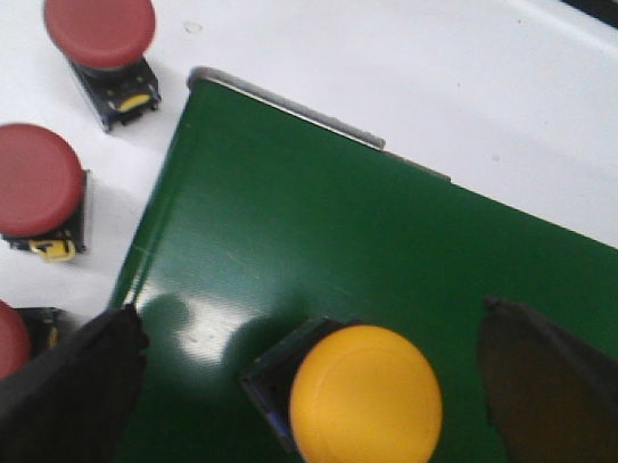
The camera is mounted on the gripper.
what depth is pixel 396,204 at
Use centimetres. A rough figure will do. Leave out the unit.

23

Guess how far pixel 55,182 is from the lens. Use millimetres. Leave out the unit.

192

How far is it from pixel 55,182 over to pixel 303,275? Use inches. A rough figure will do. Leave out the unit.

4

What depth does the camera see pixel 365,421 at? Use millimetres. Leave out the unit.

122

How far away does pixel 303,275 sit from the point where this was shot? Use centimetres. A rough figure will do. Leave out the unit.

21

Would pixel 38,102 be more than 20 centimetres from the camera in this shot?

yes

